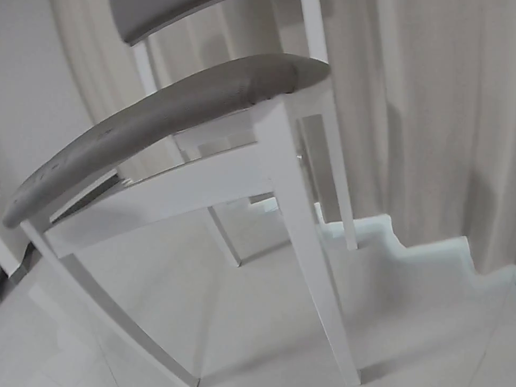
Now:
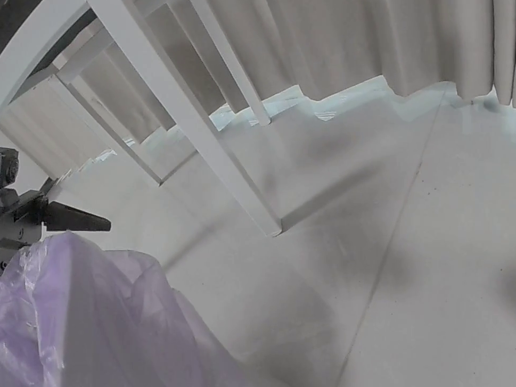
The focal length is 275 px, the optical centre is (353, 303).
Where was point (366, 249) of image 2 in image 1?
out of view
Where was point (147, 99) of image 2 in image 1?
hidden
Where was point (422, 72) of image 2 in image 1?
[503, 259]
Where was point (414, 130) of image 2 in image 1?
[485, 311]
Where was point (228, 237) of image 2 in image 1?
[308, 367]
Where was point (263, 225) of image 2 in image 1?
[346, 371]
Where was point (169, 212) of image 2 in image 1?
[247, 305]
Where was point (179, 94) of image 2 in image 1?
[330, 293]
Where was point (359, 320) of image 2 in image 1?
out of view
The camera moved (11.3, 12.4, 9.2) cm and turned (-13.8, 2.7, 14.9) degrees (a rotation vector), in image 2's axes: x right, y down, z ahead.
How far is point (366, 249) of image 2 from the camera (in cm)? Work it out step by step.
In image 1: out of view, so can't triangulate
Depth by eye ≈ 33.5 cm
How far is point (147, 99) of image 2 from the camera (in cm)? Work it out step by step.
In image 1: hidden, so can't triangulate
Depth by eye ≈ 62.7 cm
